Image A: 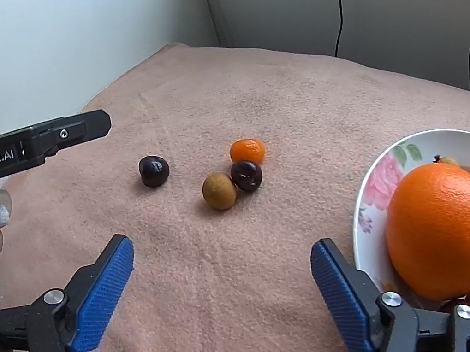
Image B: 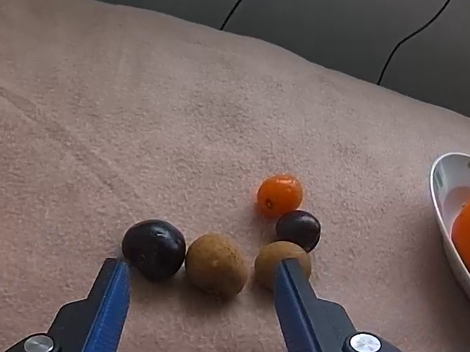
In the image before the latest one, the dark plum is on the left.
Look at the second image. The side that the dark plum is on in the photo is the left.
